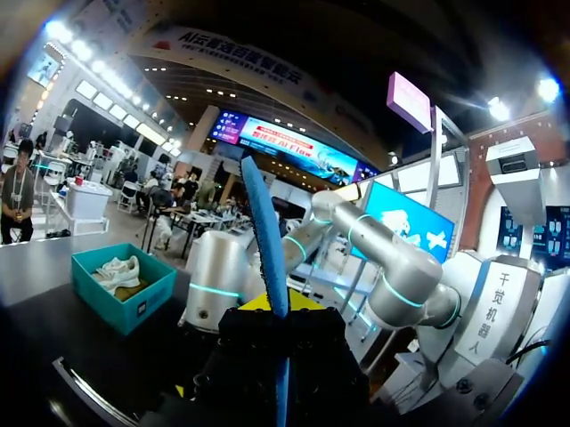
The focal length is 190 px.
Q1. Can you tell if the surface at <181, 132> is closer to the camera than the surface at <329, 97>?
a: Yes
b: No
A1. b

Q2. Note to self: check how much farther the surface at <200, 73> is from the camera than the surface at <178, 230>.
a: 0.88 m
b: 0.57 m
A2. a

Q3. How far would I have to move to get from the surface at <200, 73> to the surface at <178, 230> in a straight line?
a: 3.12 m
b: 4.55 m
A3. b

Q4. Which would the camera see as farther away: the surface at <208, 298> or the surface at <370, 329>?
a: the surface at <370, 329>
b: the surface at <208, 298>
A4. a

Q5. Looking at this photo, what's the depth of the surface at <392, 154>?
a: 1.12 m
b: 4.01 m
c: 0.59 m
d: 2.12 m
A5. b

